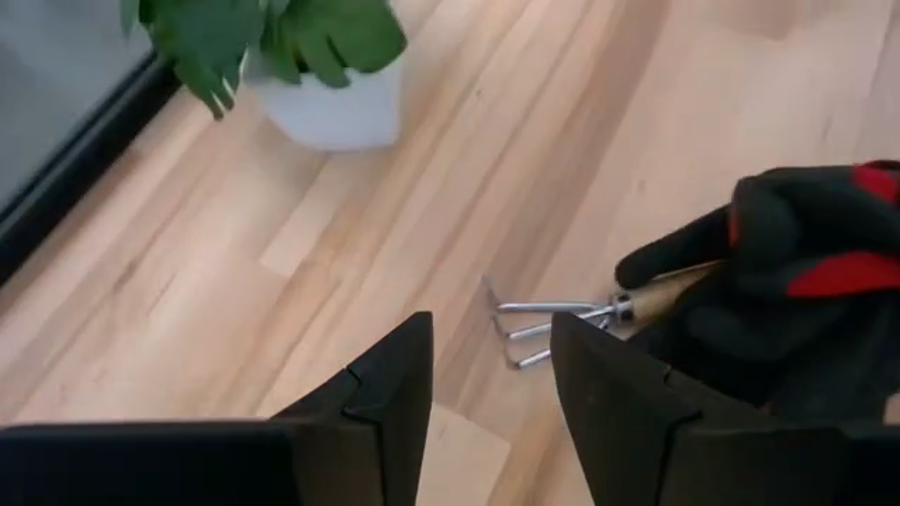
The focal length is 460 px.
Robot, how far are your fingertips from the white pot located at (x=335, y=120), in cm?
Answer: 17.0 centimeters
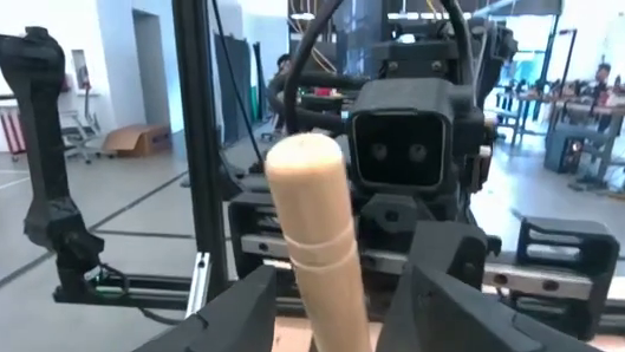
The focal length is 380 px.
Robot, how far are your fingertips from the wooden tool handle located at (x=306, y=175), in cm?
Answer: 3.7 centimeters
